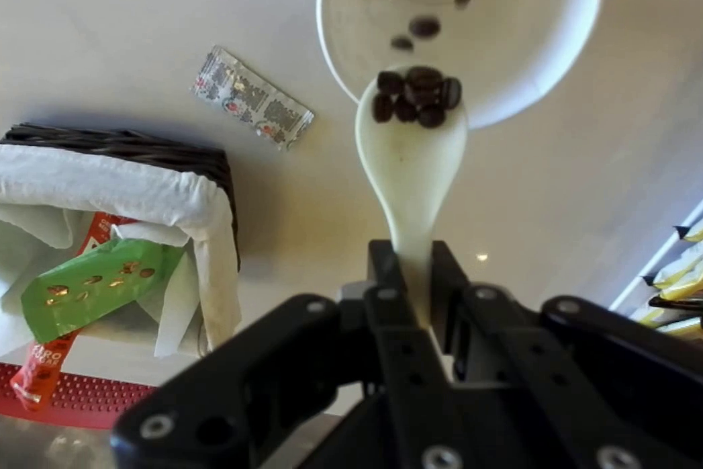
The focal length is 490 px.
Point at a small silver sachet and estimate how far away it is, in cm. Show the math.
Location: (253, 98)
Edges: (201, 66), (302, 133)
Size in the image = √((302 - 201)² + (133 - 66)²) = 121 px
True size ≈ 7.6 cm
Depth = focal length · true size / size in the image = 490 · 7.6 / 121 = 30.8 cm
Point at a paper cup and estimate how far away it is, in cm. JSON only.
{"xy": [545, 70], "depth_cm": 17.5}
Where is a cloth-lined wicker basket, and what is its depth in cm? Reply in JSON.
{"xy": [213, 204], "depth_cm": 29.2}
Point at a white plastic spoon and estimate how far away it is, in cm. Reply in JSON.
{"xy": [411, 164], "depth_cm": 15.6}
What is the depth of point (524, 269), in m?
0.382
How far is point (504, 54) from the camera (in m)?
0.190
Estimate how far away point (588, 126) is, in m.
0.298
